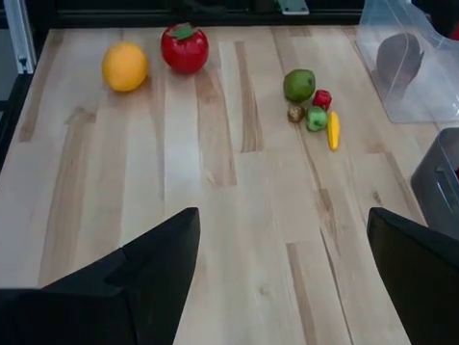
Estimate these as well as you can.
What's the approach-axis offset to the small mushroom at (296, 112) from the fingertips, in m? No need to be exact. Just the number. 0.34
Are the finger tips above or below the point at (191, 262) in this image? above
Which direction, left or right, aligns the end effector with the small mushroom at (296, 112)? right
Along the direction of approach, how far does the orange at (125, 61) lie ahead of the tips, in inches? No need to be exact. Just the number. 14
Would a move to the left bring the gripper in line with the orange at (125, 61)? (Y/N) Y
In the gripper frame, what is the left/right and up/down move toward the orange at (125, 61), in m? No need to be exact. 0.19 to the left / 0.05 up
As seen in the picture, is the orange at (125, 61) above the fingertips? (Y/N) Y
